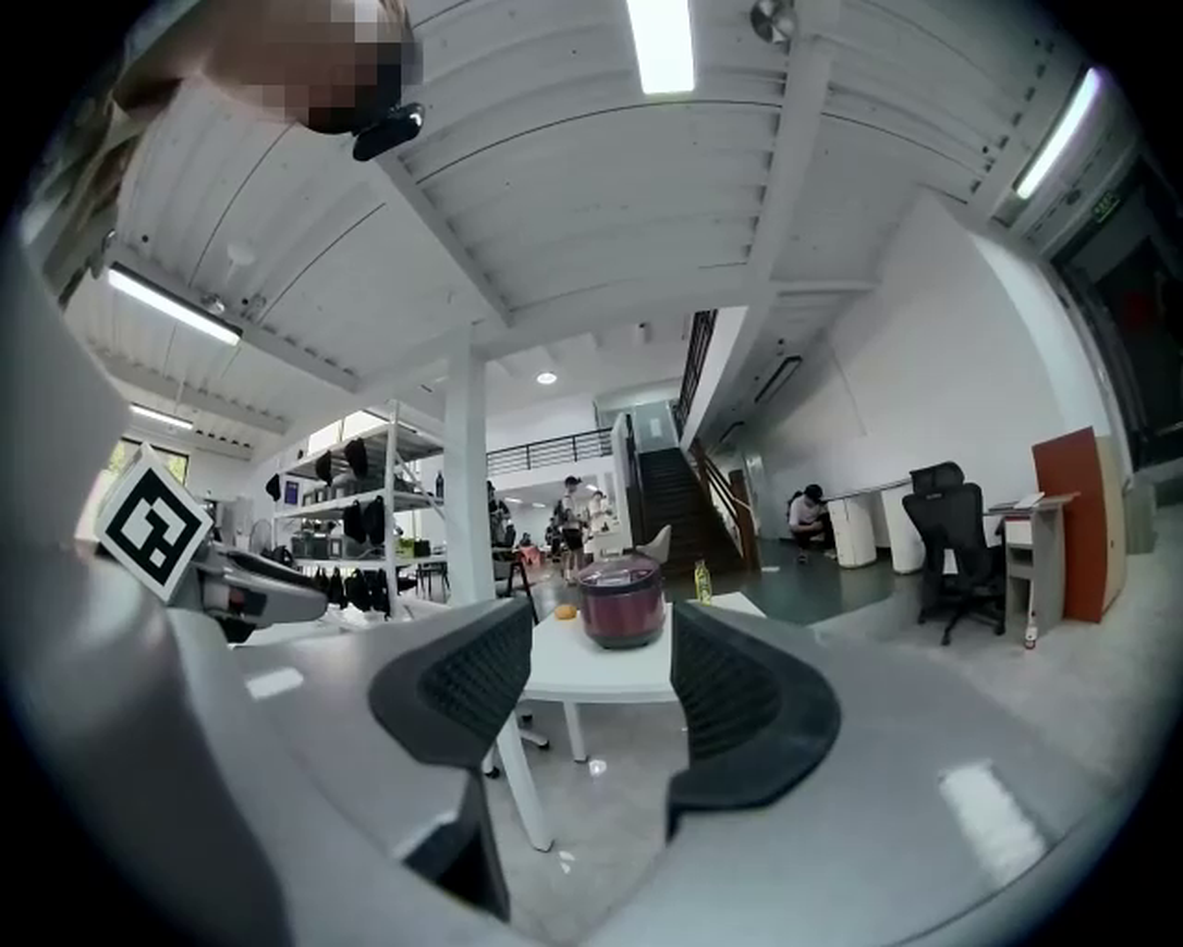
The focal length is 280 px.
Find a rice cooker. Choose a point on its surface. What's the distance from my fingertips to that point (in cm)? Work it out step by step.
Where the fingertips would meet: at (582, 596), depth ≈ 10.7 cm
Rice cooker: at (621, 602), depth ≈ 65.7 cm
Forward = object depth - fingertip depth = 65.7 - 10.7 = 55.0 cm
Right of the fingertips ≈ 6.2 cm
Down from the fingertips ≈ 28.9 cm
Straight-line distance = √(forward² + right² + down²) = √(55.0² + 6.2² + 28.9²) = 62.4 cm
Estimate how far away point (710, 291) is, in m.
1.745
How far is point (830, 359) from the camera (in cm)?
252.3
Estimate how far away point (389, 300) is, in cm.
161.0
